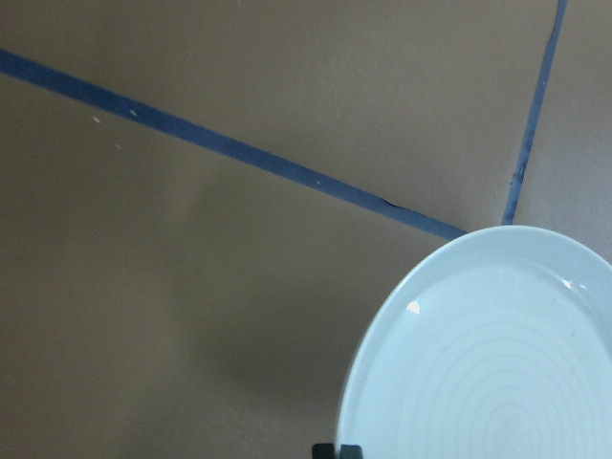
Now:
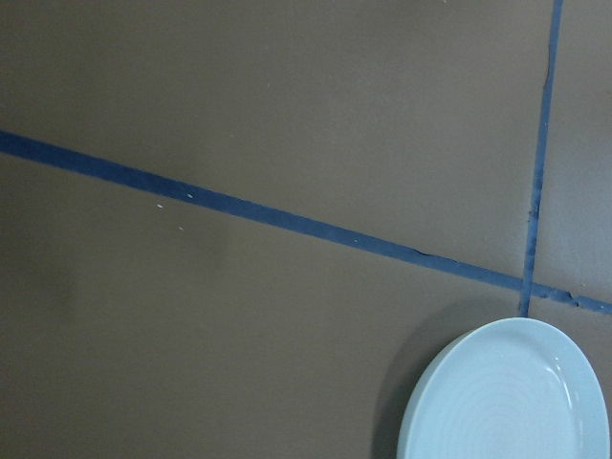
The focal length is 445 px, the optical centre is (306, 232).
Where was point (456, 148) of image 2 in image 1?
[441, 96]
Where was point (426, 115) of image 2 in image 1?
[411, 54]
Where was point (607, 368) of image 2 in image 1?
hidden
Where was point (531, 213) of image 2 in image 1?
[515, 175]
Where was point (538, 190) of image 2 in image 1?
[526, 152]
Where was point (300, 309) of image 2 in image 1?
[250, 249]
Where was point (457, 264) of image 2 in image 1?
[427, 220]
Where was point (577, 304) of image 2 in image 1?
hidden
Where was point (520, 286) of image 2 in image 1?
hidden
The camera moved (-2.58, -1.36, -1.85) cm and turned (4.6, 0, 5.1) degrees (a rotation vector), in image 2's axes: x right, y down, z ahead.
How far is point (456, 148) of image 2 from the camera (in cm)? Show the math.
In image 1: (441, 96)
Lens distortion: small
With the camera's turn undone = (441, 96) rotated by (-4.6, 0, -5.1) degrees = (427, 123)
Disparity in x = 427 - 456 = -29 px
Pixels from centre = 427 - 306 = 121 px
Depth = (focal length * move right - pixels from centre * move ahead) / disparity = (445 * (-2.58) - 121 * (-1.85)) / (-29) = (-1148.1 - (-223.85)) / (-29) = -924.25 / (-29) = 31.9 cm
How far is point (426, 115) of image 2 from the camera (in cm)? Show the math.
In image 1: (411, 54)
Lens distortion: small
With the camera's turn undone = (411, 54) rotated by (-4.6, 0, -5.1) degrees = (394, 86)
Disparity in x = 394 - 426 = -32 px
Pixels from centre = 394 - 306 = 88 px
Depth = (focal length * move right - pixels from centre * move ahead) / disparity = (445 * (-2.58) - 88 * (-1.85)) / (-32) = (-1148.1 - (-162.8)) / (-32) = -985.3 / (-32) = 30.8 cm
